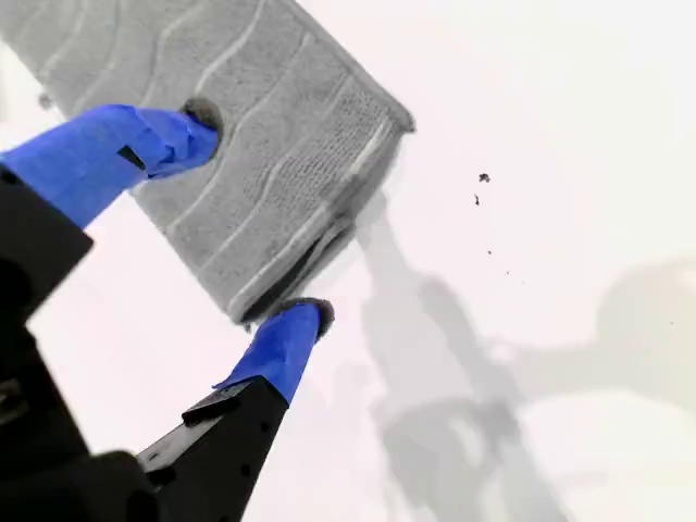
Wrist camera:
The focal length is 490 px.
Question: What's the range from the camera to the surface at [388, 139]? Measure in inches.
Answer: 6.9 in.

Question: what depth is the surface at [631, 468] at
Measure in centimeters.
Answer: 15.7 cm.

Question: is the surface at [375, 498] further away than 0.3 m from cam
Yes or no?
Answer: No.

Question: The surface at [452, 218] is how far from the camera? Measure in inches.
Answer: 6.8 in.

